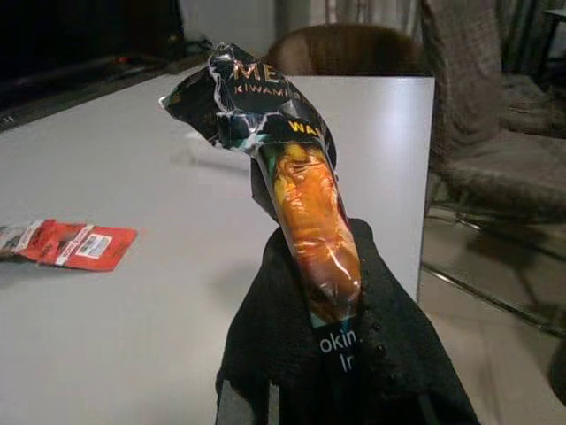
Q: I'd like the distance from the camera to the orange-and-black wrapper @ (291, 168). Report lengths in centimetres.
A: 7.6
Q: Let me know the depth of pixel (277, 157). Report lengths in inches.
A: 3.1
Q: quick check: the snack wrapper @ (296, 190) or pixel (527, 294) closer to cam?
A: snack wrapper @ (296, 190)
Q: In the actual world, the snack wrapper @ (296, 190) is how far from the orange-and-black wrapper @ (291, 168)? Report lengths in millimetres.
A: 6
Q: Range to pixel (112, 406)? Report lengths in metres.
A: 0.188
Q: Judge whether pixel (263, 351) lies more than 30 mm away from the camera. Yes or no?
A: yes
